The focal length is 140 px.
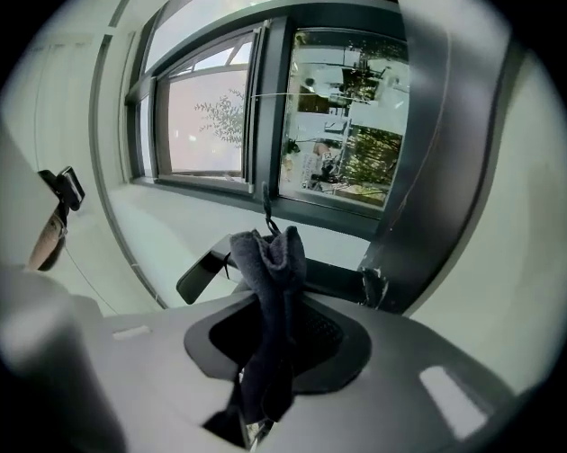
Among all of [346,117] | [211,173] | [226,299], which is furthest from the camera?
[211,173]

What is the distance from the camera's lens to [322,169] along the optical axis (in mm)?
492

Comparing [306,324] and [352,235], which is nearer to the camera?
[306,324]

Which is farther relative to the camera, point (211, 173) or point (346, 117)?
point (211, 173)

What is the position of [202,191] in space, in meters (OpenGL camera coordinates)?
(-0.359, 0.154, -0.544)

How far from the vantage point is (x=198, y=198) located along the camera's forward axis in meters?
0.538

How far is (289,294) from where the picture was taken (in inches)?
3.50

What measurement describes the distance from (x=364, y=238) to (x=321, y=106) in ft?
1.582

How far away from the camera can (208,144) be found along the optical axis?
1.831ft

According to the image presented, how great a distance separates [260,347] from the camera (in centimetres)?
8.4

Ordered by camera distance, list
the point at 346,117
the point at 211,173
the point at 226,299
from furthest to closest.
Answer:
the point at 211,173 → the point at 346,117 → the point at 226,299

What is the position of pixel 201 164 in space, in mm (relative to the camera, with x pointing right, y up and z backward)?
(-439, 334, -622)

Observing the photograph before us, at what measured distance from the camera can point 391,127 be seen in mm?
344

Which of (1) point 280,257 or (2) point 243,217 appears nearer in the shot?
(1) point 280,257

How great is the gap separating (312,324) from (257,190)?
48.1 cm

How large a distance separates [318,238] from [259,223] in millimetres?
200

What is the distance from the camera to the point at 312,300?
8.0cm

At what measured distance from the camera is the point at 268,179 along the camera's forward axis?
465 millimetres

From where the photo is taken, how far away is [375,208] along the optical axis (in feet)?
1.603

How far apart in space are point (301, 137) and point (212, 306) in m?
0.554

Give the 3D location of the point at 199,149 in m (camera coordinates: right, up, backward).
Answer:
(-0.442, 0.404, -0.589)

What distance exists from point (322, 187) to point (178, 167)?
86.5 cm

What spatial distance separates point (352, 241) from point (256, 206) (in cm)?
33.5
